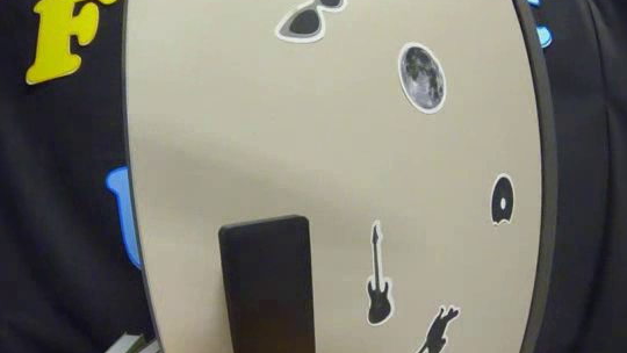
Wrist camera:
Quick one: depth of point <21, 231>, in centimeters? 61.4 centimeters
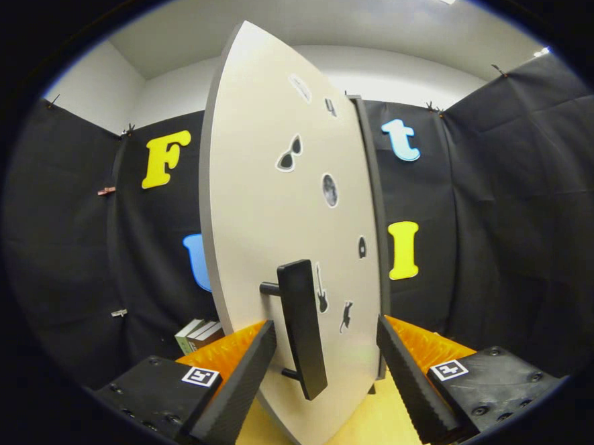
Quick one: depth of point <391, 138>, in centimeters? 118.2 centimeters
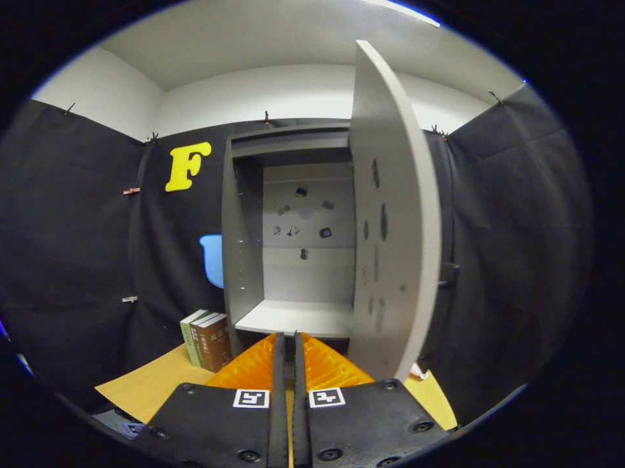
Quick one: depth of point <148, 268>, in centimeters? 62.6 centimeters
